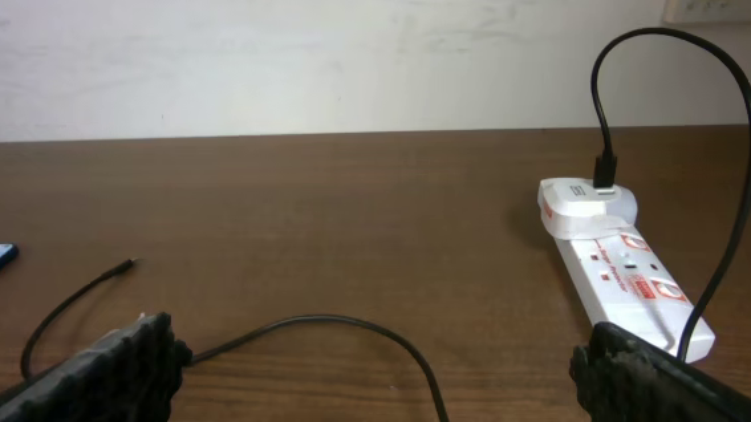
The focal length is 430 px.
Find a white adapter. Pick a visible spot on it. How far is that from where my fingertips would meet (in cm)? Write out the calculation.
Where the fingertips would meet: pixel (382, 339), depth ≈ 9.5 cm
White adapter: pixel (628, 288), depth ≈ 30.1 cm
Forward = object depth − fingertip depth = 30.1 − 9.5 = 20.6 cm
Right of the fingertips ≈ 17.2 cm
Down from the fingertips ≈ 4.0 cm
Straight-line distance = √(forward² + right² + down²) = √(20.6² + 17.2² + 4.0²) = 27.1 cm
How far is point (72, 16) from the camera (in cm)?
56.6
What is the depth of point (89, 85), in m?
0.614
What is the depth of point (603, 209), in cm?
33.8
